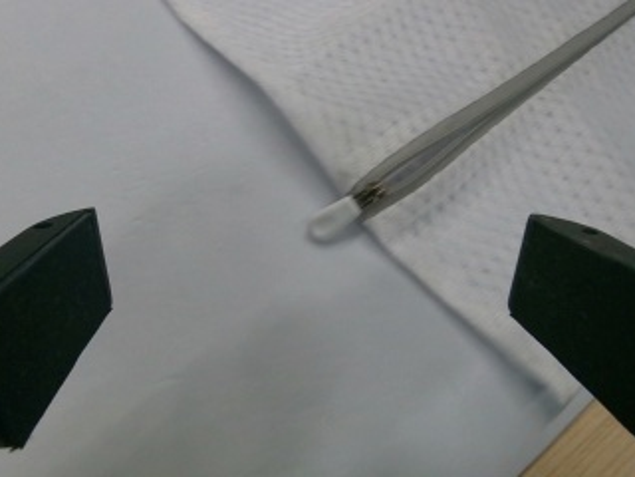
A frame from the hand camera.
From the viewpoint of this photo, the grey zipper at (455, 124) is 0.183 metres away.
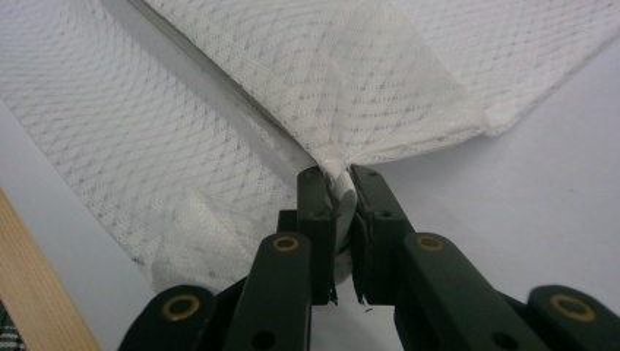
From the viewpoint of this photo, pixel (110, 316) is 0.129 metres away.
